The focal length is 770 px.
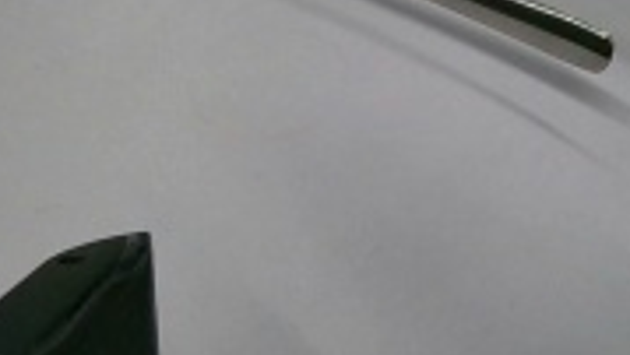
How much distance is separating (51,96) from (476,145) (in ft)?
0.343

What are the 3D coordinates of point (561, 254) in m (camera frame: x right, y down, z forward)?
(0.050, 0.016, 0.152)

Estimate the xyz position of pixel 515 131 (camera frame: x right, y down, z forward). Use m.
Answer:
(0.047, -0.011, 0.174)

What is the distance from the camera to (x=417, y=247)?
15.6 centimetres

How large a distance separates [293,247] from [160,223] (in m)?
0.030

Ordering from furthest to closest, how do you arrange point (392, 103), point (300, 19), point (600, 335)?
point (300, 19)
point (392, 103)
point (600, 335)

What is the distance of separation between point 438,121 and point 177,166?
6.1cm

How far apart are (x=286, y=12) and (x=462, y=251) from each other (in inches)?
3.48

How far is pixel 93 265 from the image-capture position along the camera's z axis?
82mm

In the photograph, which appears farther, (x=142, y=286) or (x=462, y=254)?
(x=462, y=254)

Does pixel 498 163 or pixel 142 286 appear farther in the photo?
pixel 498 163

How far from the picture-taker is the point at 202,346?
0.480 ft

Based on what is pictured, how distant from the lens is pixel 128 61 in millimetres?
201

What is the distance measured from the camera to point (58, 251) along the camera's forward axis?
165 millimetres

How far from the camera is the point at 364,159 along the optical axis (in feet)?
0.568

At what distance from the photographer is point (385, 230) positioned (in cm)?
16.0

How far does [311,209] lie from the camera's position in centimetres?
16.5

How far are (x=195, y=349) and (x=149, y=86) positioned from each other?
7.5 cm

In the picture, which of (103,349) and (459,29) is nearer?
(103,349)

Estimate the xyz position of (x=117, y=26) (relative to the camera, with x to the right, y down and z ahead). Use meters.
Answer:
(-0.051, -0.040, 0.211)

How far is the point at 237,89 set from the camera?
191 mm

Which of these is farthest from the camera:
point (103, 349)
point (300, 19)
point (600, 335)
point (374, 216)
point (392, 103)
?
point (300, 19)

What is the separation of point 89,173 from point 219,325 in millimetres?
52
